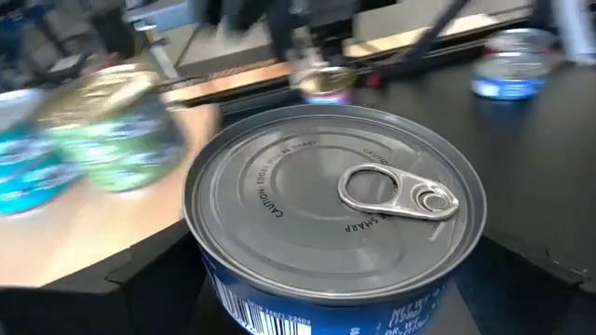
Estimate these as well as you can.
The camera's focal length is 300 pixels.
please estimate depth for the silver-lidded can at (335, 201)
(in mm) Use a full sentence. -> The z-distance from the camera to the silver-lidded can at (335, 201) is 84 mm.
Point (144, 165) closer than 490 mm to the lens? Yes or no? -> Yes
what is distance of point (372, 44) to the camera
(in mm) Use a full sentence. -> The distance between the lens and point (372, 44) is 644 mm.
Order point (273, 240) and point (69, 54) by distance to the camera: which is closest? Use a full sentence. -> Of the two, point (273, 240) and point (69, 54), the one nearest the camera is point (273, 240).
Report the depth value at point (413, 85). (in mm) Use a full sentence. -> The camera sees point (413, 85) at a depth of 514 mm.
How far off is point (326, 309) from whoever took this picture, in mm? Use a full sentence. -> Seen from the camera, point (326, 309) lies at a depth of 65 mm.
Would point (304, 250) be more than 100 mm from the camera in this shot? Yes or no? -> No
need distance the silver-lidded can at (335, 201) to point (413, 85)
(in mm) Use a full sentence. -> From the silver-lidded can at (335, 201) to point (413, 85) it is 492 mm.
